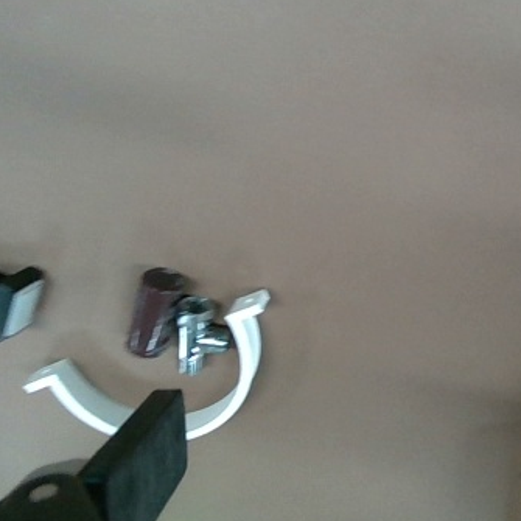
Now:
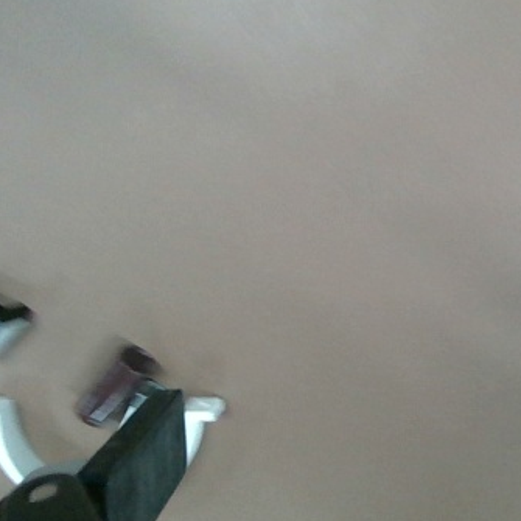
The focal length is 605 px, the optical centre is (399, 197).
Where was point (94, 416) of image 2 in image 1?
[148, 348]
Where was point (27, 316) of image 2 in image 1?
[39, 276]
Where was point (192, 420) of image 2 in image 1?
[242, 320]
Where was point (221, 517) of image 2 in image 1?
[312, 400]
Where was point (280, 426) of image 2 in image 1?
[335, 297]
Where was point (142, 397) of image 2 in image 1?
[185, 315]
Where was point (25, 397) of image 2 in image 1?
[77, 352]
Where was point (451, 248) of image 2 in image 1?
[444, 43]
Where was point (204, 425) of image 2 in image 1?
[256, 318]
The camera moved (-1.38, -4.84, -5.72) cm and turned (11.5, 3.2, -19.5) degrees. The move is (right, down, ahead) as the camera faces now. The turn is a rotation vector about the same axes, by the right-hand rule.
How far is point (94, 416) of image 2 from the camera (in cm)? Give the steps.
In image 1: (148, 348)
Lens distortion: small
Without the rotation = (148, 348) rotated by (-11.5, -3.2, 19.5) degrees = (30, 379)
Parallax in x = 30 - 94 = -64 px
Pixels from centre = 30 - 399 = -369 px
Depth = (focal length * move right - pixels from centre * move ahead) / parallax = (605 * (-1.38) - (-369) * (-5.72)) / (-64) = (-834.9 - 2110.68) / (-64) = -2945.58 / (-64) = 46.0 cm
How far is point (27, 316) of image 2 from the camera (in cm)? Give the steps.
In image 1: (39, 276)
Lens distortion: too large to triangulate
Estimated depth ≈ 47.2 cm
